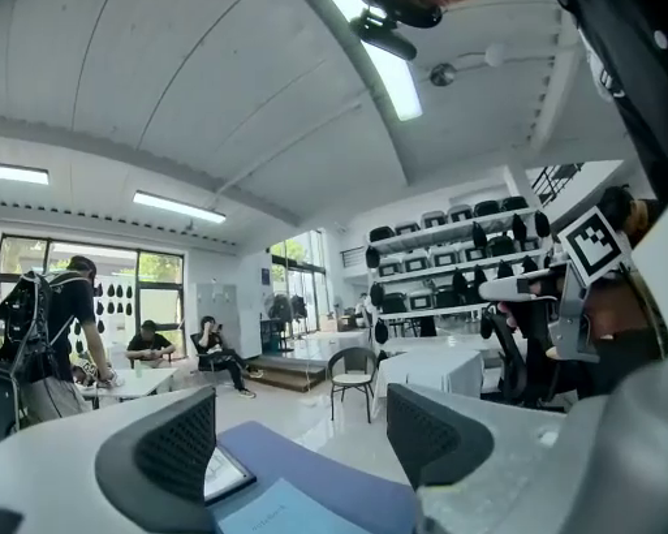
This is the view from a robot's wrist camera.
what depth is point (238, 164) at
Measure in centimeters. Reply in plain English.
Relative to the camera, point (238, 164) sits at a depth of 200.4 cm.

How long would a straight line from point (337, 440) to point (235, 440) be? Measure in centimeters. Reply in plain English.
The segment joining point (337, 440) and point (235, 440) has a length of 146.6 cm.

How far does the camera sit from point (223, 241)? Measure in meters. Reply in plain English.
Point (223, 241) appears at a camera distance of 3.987 m.

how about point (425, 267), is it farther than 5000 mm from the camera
no

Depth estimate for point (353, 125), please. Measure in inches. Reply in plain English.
Seen from the camera, point (353, 125) lies at a depth of 70.6 in.

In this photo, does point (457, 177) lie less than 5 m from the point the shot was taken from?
yes

